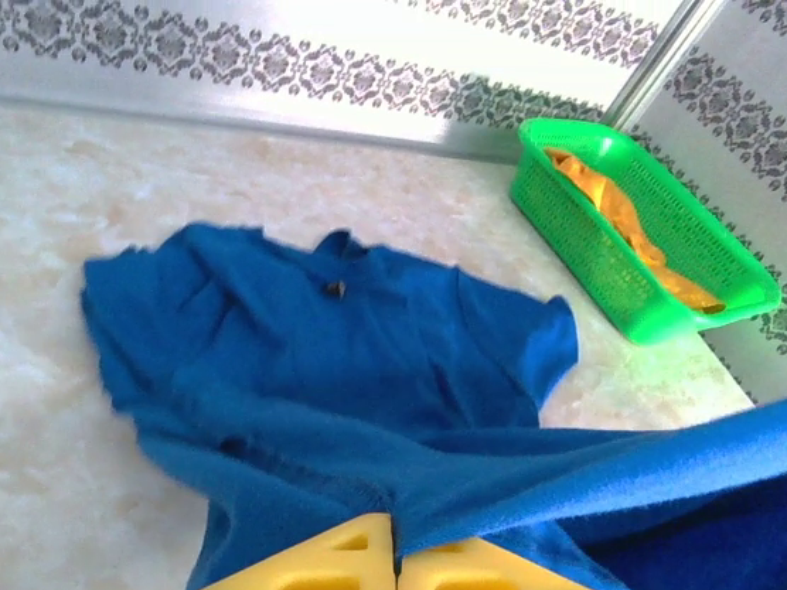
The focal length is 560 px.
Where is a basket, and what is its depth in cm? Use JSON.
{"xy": [705, 253], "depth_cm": 79.5}
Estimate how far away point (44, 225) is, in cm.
48.3
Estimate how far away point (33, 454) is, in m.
0.366
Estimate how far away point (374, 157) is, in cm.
74.7
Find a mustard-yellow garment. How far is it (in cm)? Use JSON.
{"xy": [595, 184], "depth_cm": 67.7}
